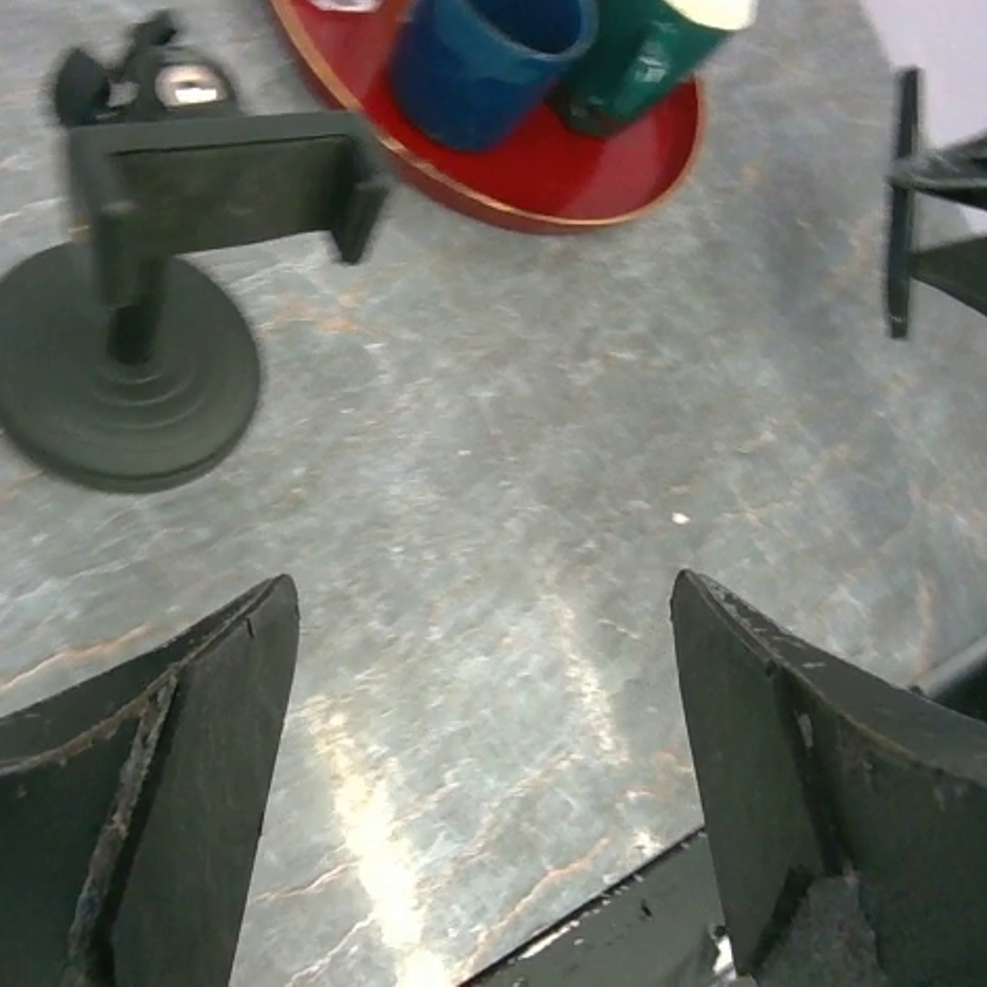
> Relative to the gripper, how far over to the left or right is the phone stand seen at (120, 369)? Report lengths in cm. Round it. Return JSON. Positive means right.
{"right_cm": -15}
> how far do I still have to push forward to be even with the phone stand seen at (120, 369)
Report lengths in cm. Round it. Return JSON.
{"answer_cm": 17}
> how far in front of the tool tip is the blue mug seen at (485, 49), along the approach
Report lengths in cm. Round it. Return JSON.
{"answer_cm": 33}
